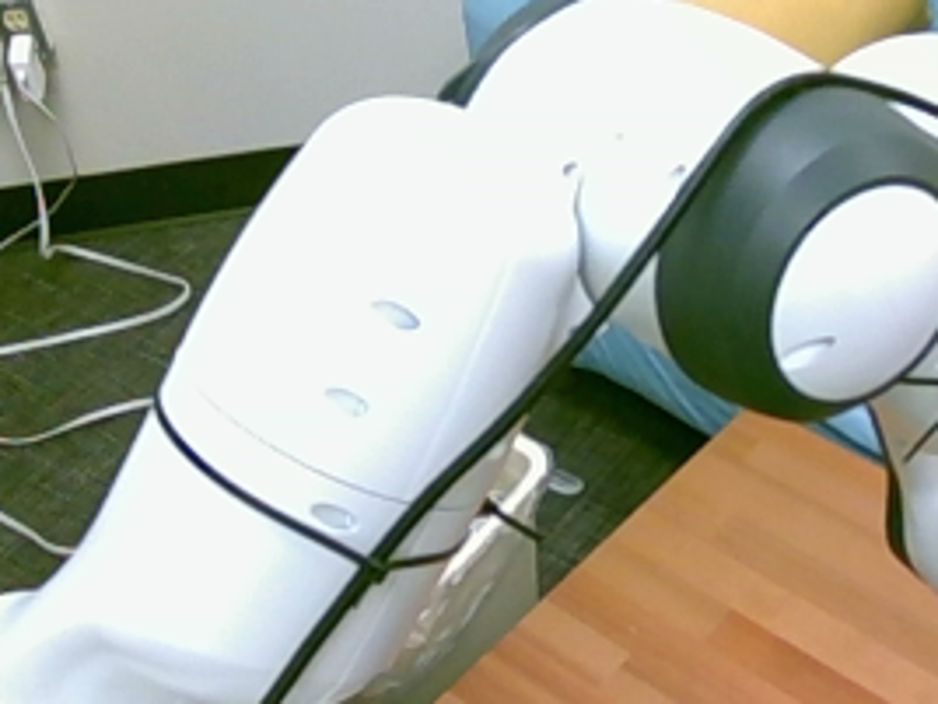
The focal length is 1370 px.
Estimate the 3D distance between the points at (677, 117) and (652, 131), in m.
0.009
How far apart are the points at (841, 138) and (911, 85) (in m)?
0.113
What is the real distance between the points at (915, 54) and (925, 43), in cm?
1.0
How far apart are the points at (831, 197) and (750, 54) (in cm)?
7.6
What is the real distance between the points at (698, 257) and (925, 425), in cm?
22.1
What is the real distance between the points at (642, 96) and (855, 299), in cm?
10.0
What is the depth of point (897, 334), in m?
0.401
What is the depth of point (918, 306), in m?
0.400
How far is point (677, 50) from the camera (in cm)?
43.7
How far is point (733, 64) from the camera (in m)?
0.426
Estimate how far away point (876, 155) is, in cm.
38.9
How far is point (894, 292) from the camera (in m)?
0.393
